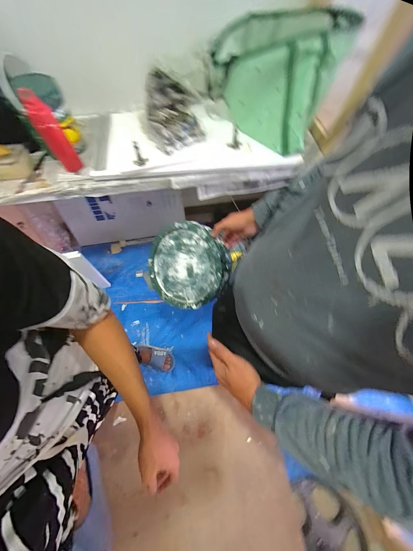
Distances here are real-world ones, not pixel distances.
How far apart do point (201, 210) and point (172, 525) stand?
1.694 m

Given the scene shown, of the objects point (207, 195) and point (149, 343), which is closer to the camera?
point (207, 195)

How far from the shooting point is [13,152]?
0.788 meters

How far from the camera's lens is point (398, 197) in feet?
0.572

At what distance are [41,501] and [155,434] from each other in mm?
187

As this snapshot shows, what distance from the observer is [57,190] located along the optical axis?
79.6cm

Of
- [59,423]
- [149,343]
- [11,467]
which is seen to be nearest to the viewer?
[11,467]

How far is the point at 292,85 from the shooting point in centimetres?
70.6

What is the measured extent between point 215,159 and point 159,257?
0.489m

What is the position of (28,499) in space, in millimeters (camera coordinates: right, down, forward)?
(-279, 351, 340)

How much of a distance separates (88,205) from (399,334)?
1719mm

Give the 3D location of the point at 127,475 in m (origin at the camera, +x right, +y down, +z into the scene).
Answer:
(-0.219, 0.554, 0.591)

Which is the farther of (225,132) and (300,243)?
(225,132)

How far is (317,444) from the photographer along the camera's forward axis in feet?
0.918

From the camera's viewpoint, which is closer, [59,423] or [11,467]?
[11,467]

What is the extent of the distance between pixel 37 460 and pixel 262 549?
59.4cm

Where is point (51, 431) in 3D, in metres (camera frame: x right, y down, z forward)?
(-0.268, 0.269, 0.370)

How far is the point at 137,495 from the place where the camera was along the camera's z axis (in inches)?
22.81

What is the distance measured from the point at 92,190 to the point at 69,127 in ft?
0.823

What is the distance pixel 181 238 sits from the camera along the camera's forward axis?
0.730 metres

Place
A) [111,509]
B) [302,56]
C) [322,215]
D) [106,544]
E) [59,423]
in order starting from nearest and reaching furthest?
1. [322,215]
2. [59,423]
3. [106,544]
4. [111,509]
5. [302,56]

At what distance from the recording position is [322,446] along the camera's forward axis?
0.276 metres

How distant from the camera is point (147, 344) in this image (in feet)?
4.403
